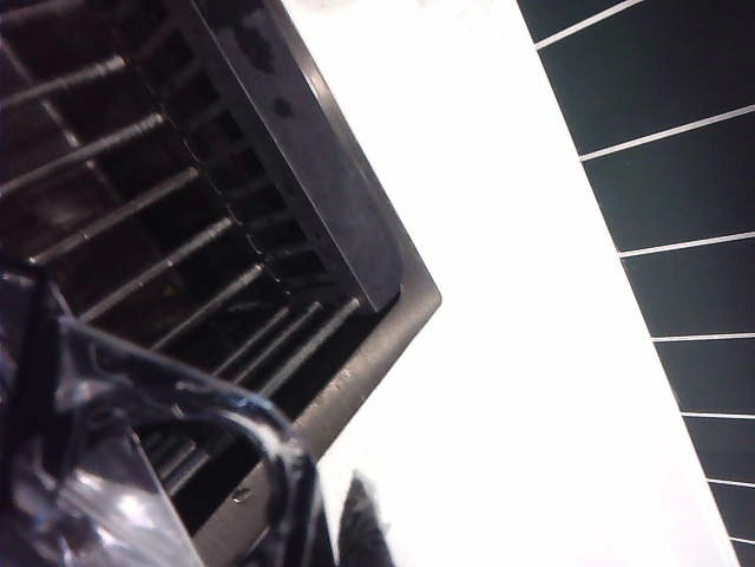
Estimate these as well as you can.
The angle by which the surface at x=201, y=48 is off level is 89 degrees.
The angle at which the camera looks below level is 46 degrees.
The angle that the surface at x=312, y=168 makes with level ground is 1 degree.
